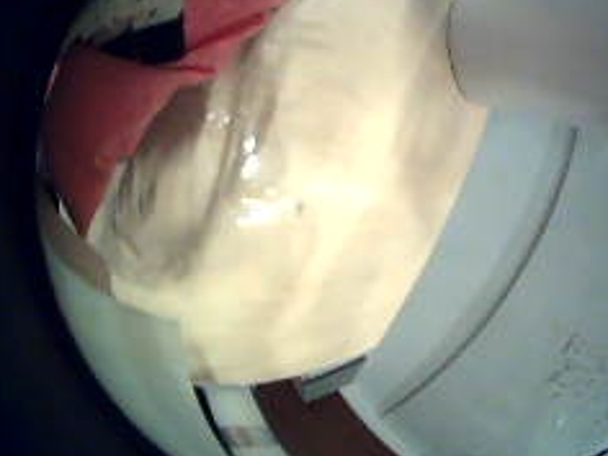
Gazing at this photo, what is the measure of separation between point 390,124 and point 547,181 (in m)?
0.670

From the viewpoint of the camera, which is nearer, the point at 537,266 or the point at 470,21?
the point at 470,21

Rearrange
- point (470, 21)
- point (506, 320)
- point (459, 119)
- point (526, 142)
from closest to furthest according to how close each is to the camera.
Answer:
1. point (470, 21)
2. point (459, 119)
3. point (526, 142)
4. point (506, 320)

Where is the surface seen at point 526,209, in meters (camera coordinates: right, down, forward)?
(0.696, -0.006, 0.347)

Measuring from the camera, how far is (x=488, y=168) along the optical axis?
0.453 m

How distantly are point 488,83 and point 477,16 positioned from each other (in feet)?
0.242

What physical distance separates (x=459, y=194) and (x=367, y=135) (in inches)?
27.12

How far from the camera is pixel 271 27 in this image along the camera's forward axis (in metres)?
0.086

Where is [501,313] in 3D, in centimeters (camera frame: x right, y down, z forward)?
(63.7, 37.2, 44.2)

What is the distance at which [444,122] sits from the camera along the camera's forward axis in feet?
0.526

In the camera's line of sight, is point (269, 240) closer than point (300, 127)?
No

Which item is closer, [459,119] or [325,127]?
[325,127]

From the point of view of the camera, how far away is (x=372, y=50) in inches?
4.10

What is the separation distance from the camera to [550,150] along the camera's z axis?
0.763 feet

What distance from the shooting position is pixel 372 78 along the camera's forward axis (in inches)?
4.67

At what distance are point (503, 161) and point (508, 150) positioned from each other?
4.5 centimetres

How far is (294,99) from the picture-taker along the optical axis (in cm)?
11.9

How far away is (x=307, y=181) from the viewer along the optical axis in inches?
6.19

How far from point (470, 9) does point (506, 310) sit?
33.41 inches

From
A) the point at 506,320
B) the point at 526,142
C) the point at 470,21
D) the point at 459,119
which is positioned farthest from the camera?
the point at 506,320

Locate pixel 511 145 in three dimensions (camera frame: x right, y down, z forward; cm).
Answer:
(69.2, -25.1, 35.6)

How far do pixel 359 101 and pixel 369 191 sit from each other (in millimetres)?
88

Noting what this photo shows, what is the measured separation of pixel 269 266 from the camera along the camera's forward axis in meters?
0.193
